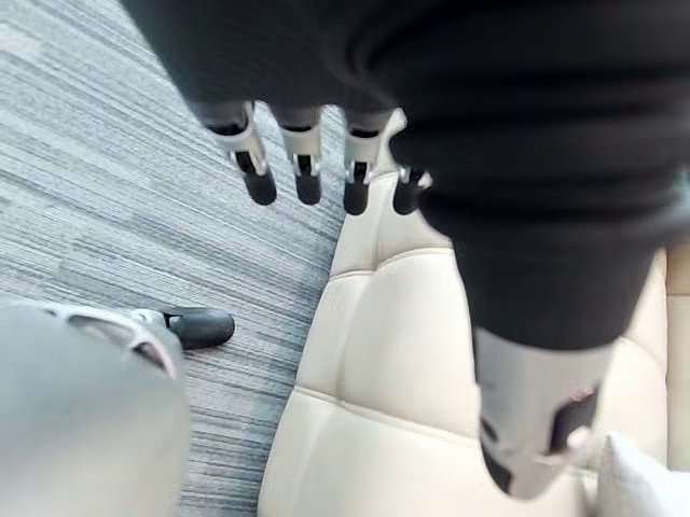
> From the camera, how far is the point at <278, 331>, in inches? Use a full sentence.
The camera is separated from the point at <278, 331> by 22.4 in.
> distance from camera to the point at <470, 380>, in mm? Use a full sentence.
The camera is separated from the point at <470, 380> by 287 mm.
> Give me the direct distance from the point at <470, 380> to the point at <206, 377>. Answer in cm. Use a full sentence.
In the real scene, the point at <470, 380> and the point at <206, 377> are separated by 40.4 cm, point to point.
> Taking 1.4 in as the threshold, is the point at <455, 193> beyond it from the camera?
Yes.
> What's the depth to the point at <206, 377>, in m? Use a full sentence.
Along the camera's viewing axis, the point at <206, 377> is 0.507 m out.
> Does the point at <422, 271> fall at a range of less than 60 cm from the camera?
Yes.
